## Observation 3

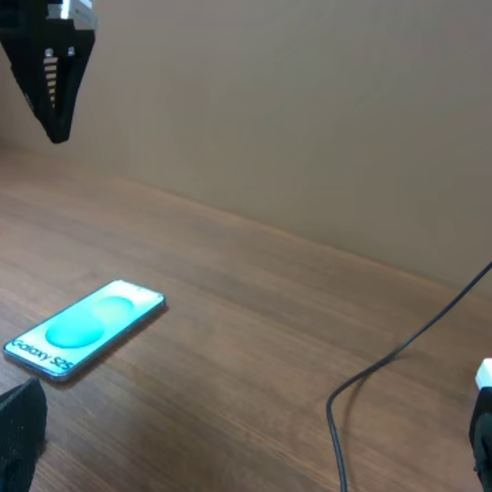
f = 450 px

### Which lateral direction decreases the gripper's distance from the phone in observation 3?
Left

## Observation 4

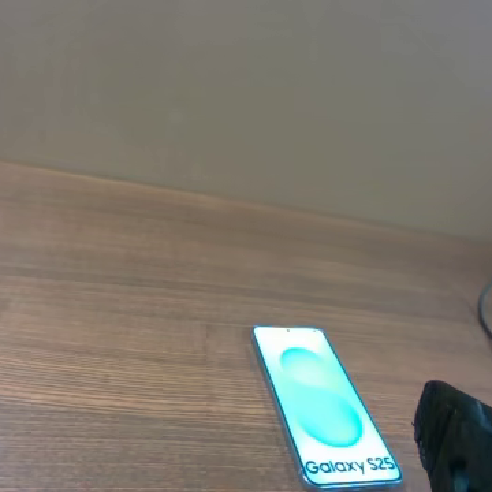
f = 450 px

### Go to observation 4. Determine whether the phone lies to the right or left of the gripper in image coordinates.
Right

